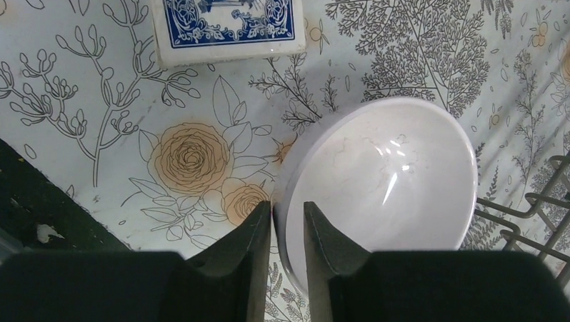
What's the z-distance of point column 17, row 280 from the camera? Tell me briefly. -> Roughly 33mm.
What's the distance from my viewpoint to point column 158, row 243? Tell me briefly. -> Approximately 165mm.
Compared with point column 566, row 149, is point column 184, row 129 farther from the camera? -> No.
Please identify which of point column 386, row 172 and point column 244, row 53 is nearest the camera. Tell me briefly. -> point column 244, row 53
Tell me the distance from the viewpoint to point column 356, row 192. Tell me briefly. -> Somewhere near 182mm.
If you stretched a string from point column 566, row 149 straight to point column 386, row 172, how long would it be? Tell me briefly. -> The distance is about 205mm.
